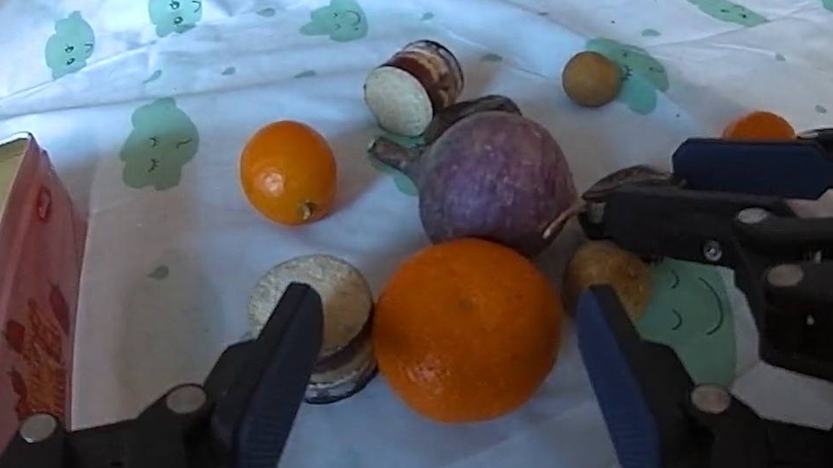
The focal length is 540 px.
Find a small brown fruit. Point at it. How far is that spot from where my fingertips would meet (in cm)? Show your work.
Where the fingertips would meet: pixel (448, 299), depth ≈ 13.1 cm
Small brown fruit: pixel (592, 78), depth ≈ 23.5 cm
Forward = object depth − fingertip depth = 23.5 − 13.1 = 10.4 cm
Right of the fingertips ≈ 6.5 cm
Down from the fingertips ≈ -7.2 cm
Distance = √(forward² + right² + down²) = √(10.4² + 6.5² + (-7.2)²) = 14.2 cm
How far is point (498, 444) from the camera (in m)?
0.12
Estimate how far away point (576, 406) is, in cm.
12.9
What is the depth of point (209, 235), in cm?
18.5
